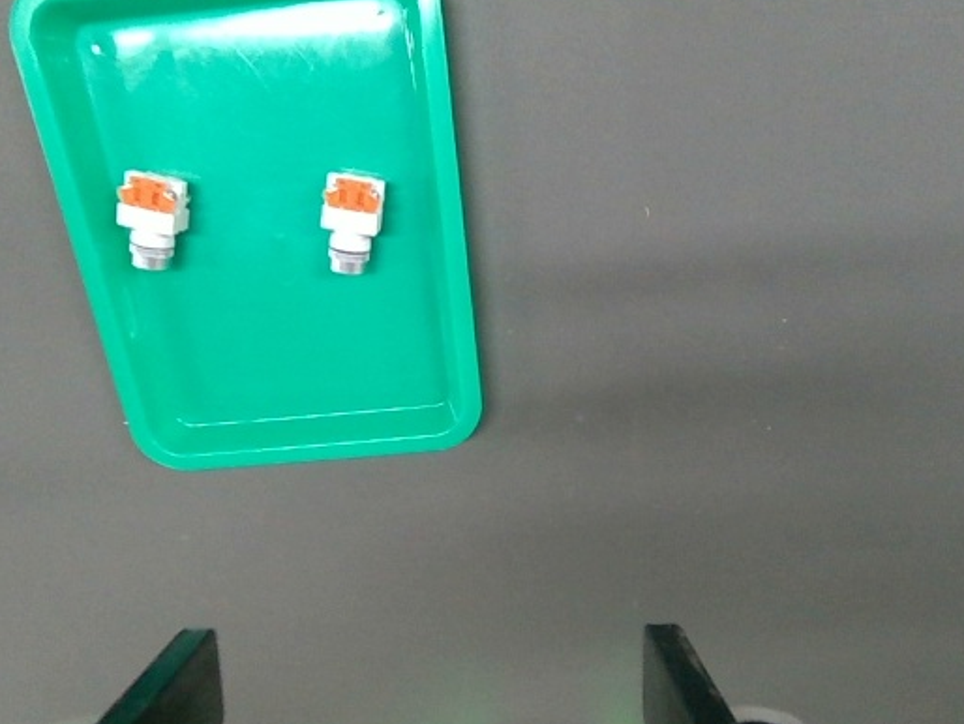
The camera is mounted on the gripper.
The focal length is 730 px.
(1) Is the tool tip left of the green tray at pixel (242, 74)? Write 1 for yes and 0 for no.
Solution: 0
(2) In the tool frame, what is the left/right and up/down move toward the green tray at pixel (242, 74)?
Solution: left by 145 millimeters and up by 247 millimeters
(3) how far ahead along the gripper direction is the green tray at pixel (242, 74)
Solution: 330 millimeters
